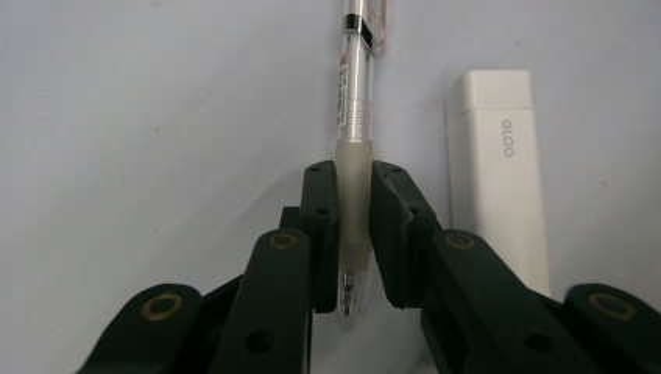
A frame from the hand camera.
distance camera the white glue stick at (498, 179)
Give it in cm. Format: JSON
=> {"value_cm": 9.2}
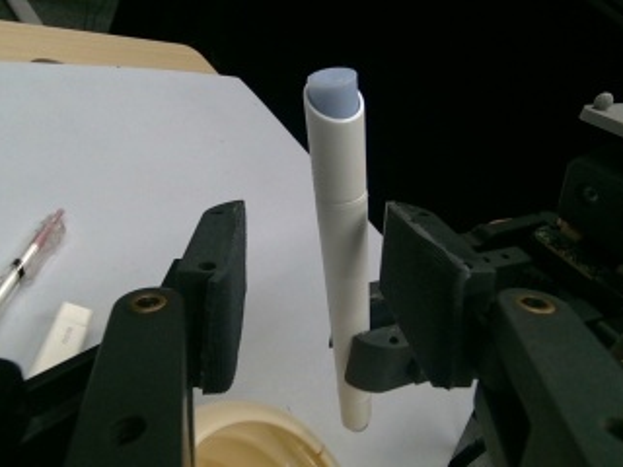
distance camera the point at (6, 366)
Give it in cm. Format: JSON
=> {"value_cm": 5.9}
